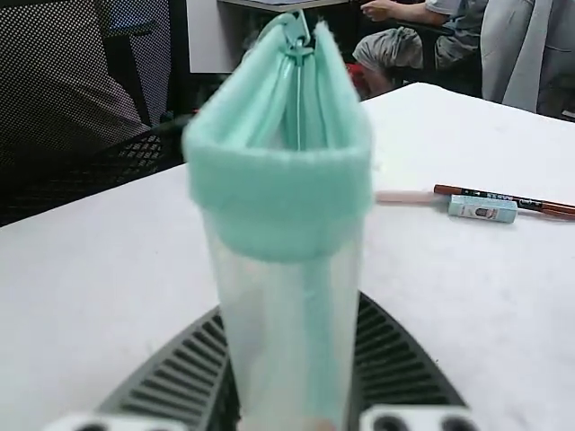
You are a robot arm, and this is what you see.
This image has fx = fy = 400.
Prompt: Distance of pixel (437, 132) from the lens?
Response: 48.7 centimeters.

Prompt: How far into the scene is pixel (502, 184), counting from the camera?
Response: 38.8 centimeters.

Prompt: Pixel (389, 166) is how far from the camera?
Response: 43.8 centimeters.

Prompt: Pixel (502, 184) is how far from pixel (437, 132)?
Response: 12.4 centimeters.

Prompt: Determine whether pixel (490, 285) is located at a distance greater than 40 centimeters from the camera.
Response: No.

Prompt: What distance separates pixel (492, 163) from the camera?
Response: 41.8 centimeters.

